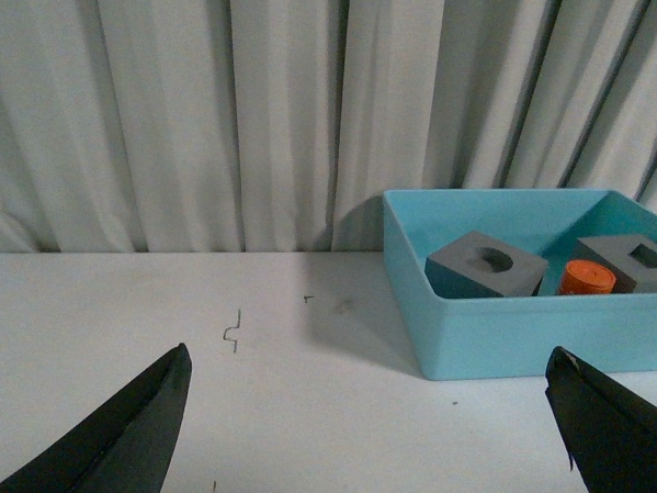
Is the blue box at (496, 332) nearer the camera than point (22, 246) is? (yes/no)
Yes

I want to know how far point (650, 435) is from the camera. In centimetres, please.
7.2 centimetres

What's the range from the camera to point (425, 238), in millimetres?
591 millimetres

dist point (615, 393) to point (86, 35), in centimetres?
54.7 centimetres

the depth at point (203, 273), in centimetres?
56.9 centimetres

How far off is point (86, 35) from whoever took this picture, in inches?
18.0 inches

